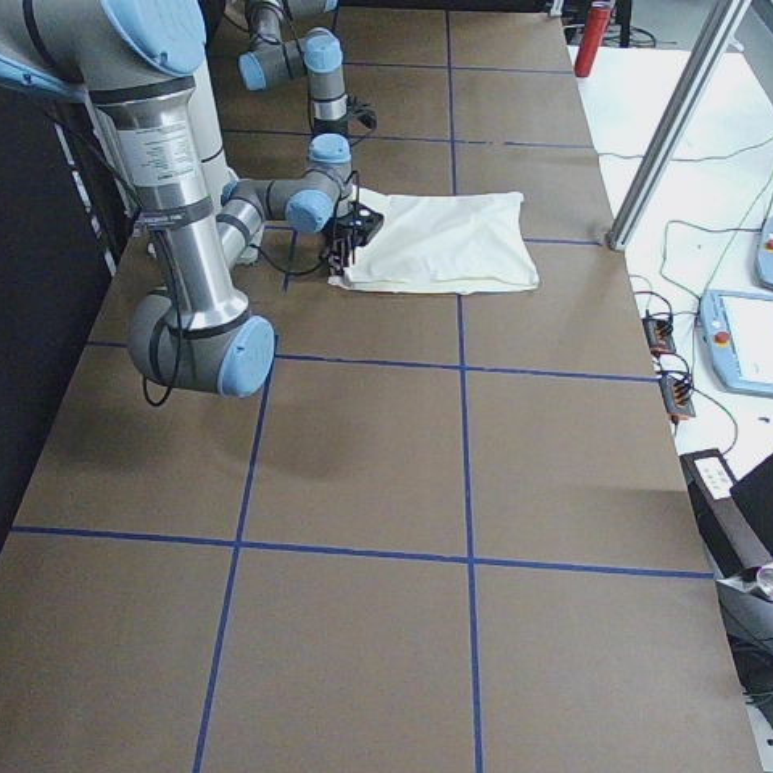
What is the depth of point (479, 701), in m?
0.89
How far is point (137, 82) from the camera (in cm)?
61.3
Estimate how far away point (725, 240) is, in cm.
160.0
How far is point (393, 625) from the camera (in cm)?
94.8
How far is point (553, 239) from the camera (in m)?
1.46
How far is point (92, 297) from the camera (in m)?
1.36
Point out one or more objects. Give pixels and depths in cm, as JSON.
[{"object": "red fire extinguisher", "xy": [596, 24], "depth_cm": 195.7}, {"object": "aluminium frame post", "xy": [720, 28], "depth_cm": 101.8}, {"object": "shiny metal cylinder", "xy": [770, 582], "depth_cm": 106.4}, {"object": "black power strip", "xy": [677, 388], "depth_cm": 128.3}]
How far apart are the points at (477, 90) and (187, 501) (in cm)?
153.0
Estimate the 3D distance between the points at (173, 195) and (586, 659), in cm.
89.1
